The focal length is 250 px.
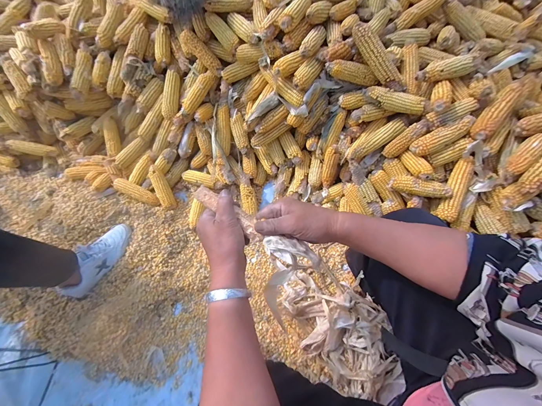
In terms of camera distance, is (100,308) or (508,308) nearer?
(508,308)

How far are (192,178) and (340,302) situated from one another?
0.638m

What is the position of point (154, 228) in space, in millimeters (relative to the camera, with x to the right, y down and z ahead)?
(-399, 88, 845)

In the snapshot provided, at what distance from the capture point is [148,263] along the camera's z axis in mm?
786

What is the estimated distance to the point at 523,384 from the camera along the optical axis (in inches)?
9.43

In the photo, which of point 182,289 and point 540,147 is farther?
point 182,289

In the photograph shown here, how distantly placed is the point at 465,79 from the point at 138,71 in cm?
98.9

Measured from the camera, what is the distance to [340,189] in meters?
0.824

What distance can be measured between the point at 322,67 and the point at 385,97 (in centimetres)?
19.3

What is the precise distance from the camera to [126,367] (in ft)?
2.326

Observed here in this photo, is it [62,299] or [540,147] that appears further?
[62,299]

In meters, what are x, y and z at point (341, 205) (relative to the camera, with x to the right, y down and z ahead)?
(0.239, 0.008, 0.837)

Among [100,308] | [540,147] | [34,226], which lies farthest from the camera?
[34,226]

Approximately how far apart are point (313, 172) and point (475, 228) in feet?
1.585

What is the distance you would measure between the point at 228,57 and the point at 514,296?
0.904 metres

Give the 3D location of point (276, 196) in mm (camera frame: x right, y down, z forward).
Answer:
(22, -26, 910)

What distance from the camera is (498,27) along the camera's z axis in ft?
2.222

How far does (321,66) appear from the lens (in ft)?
2.281

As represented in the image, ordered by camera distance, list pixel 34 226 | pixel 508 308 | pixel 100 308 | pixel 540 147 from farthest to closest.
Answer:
pixel 34 226 > pixel 100 308 > pixel 540 147 > pixel 508 308

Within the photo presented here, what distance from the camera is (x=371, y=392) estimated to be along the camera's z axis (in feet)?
1.956

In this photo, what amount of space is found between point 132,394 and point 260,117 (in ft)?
2.873

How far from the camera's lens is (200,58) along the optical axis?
81.3 cm

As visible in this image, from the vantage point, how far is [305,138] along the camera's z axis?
0.853 meters
